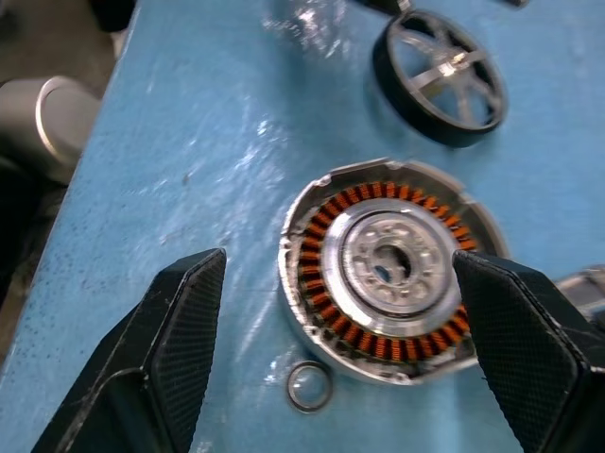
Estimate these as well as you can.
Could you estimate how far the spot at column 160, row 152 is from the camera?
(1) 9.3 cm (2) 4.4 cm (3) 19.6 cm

(3) 19.6 cm

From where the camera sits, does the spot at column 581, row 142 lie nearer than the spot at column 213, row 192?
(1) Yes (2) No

(2) No

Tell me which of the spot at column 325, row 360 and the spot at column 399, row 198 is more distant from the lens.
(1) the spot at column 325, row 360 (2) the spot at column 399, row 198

(2) the spot at column 399, row 198

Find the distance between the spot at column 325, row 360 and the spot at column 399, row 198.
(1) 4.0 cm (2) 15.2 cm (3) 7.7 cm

(3) 7.7 cm

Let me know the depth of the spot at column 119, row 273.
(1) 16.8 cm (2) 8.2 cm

(1) 16.8 cm

